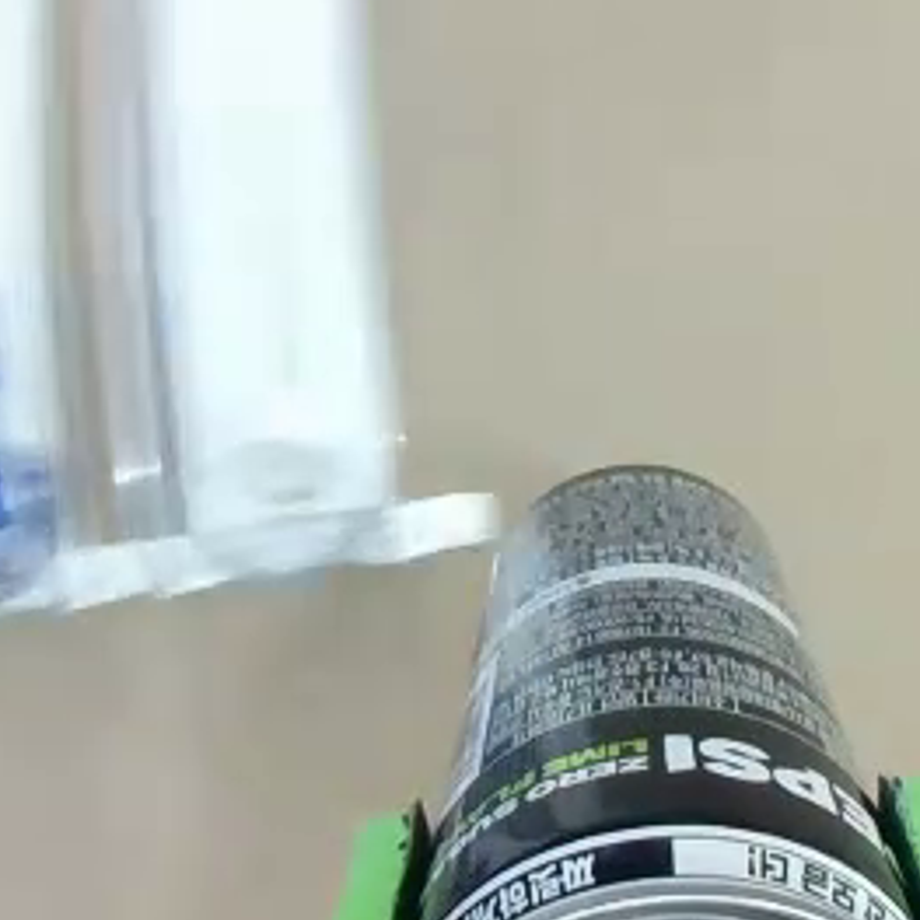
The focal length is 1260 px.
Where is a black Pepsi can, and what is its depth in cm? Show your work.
Position in the image: (641, 690)
Edge pixels: (428, 872), (900, 872)
Size in pixels = 900 - 428 = 472 px
Actual size: about 4.6 cm
Distance from the camera = focal length * actual size / size in pixels = 1260 * 4.6 / 472 = 12.3 cm
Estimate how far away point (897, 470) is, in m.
0.466
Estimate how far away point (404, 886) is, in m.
0.131
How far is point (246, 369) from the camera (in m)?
0.417
